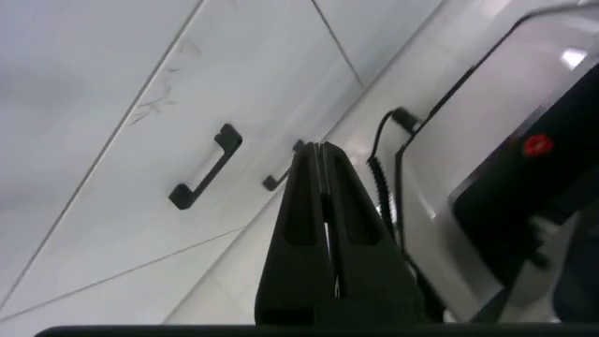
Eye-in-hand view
Tell me the distance from the viewpoint to the surface at (122, 100). Reply in plain English.
Somewhere near 17.5 cm.

How far do you reckon the surface at (233, 33) is from the surface at (537, 43)? Reply in plain English.
43.1 cm

How far away from the viewer does the surface at (56, 147) sit? Reply in plain English.
16.5 cm.

Which one is less deep in the scene, the surface at (25, 146) or the surface at (537, 43)? Reply in plain English.
The nearer one is the surface at (25, 146).

Compute the depth of the surface at (73, 96) in camera coordinates. Reply in plain English.
It's 15.4 cm away.

